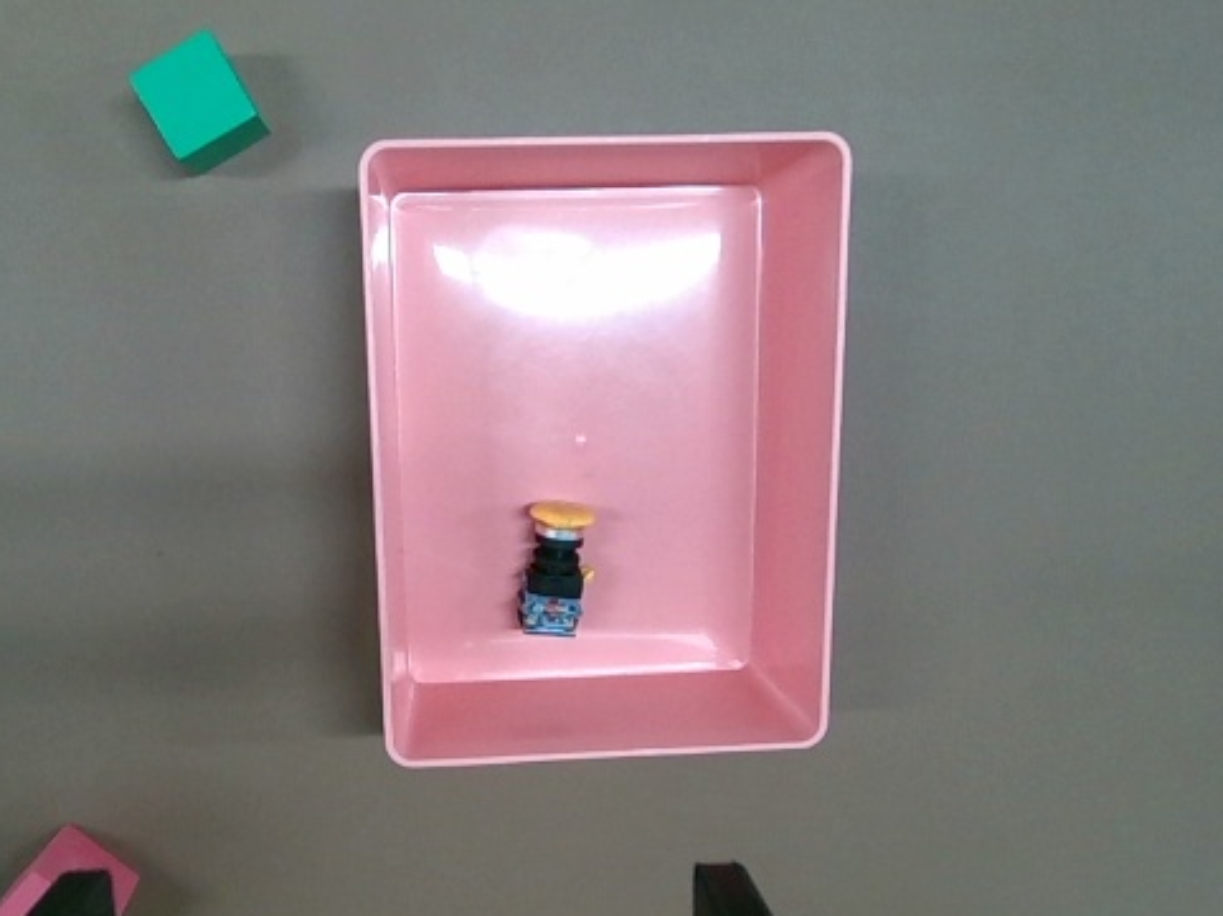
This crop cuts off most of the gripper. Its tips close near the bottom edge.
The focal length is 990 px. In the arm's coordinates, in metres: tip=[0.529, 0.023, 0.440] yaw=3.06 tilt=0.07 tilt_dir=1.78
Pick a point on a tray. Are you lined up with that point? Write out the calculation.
Tray: pixel (800, 417)
Where the gripper would land: (430, 488)
Gap right in the picture ≈ 0.207 m
Gap up in the picture ≈ 0.045 m
Picture right, in the arm's axes = (cos(yaw), sin(yaw)) = (cos(3.06), sin(3.06)) = (-0.997, 0.082)
Picture up, in the arm's axes = (-sin(yaw), cos(yaw)) = (-0.082, -0.997)
Move = gap right × picture right + gap up × picture up = 0.207 × (-0.997, 0.082) + 0.045 × (-0.082, -0.997) = (-0.210, -0.028) m
Goal = tip + move = (0.529, 0.023) + (-0.210, -0.028) = (0.319, -0.005) m
Distance to move = √((-0.210)² + (-0.028)²) = 0.212 m
Lined up (within 0.02 m)? 0.212 ≥ 0.02, so no
